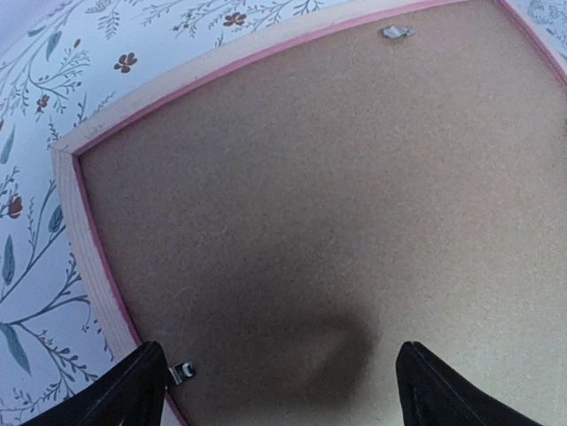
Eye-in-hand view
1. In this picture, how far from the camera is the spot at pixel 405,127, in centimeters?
Approximately 12.9 cm.
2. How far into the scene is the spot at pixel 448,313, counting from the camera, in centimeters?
Approximately 11.0 cm.
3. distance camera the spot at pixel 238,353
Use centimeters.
Approximately 11.2 cm.
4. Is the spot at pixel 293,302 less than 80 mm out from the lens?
Nope.
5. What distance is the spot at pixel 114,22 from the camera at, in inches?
Approximately 6.6 in.
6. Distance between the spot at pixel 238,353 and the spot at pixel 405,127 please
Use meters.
Approximately 0.123 m.
